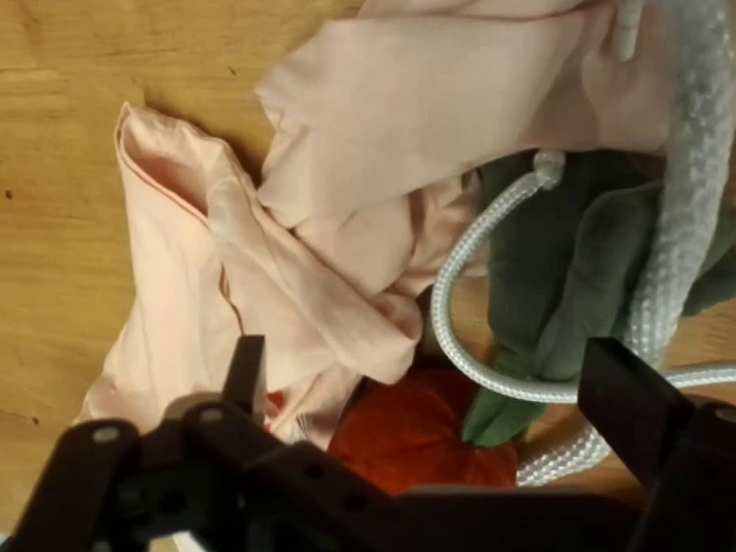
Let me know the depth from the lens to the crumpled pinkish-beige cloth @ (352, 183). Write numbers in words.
nineteen centimetres

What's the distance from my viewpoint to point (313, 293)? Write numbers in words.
twenty-one centimetres

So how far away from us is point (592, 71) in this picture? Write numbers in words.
eighteen centimetres

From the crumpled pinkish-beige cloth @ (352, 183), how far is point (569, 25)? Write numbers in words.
seven centimetres

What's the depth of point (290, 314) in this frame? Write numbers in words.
twenty-two centimetres

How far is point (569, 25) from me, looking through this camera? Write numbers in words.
sixteen centimetres

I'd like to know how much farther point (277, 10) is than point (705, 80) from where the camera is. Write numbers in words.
seven centimetres

